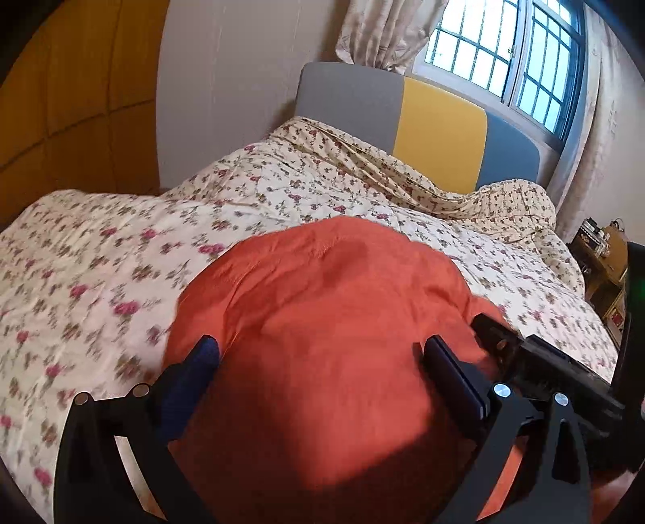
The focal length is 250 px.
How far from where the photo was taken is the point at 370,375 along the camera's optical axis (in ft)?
0.30

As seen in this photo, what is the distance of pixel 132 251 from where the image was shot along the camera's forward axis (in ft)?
0.79

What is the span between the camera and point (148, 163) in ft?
3.80

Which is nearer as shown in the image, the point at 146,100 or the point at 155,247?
the point at 155,247

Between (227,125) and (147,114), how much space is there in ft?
1.78

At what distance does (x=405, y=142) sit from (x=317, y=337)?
0.89m

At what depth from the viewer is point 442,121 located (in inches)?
28.91

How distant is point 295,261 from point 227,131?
4.362ft

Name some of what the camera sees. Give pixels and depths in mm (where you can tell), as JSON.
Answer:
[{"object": "barred window", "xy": [504, 53]}, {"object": "wooden bedside stand", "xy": [606, 261]}, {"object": "floral bedspread", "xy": [100, 262]}, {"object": "puffy orange jacket", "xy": [322, 323], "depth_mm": 109}, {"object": "wooden wardrobe wall", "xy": [60, 101]}]

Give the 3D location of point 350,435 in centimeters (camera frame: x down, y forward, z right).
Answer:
(5.8, 7.3, 1.0)

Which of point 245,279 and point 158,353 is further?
point 158,353

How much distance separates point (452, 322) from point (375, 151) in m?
0.78

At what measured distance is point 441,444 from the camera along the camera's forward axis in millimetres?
73

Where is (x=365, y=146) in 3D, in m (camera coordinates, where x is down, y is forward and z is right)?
(-0.422, 0.771, 0.151)

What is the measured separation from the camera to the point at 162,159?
1249 mm

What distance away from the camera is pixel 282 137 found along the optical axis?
0.78 meters

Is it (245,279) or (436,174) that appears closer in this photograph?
(245,279)

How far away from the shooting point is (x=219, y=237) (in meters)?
0.29
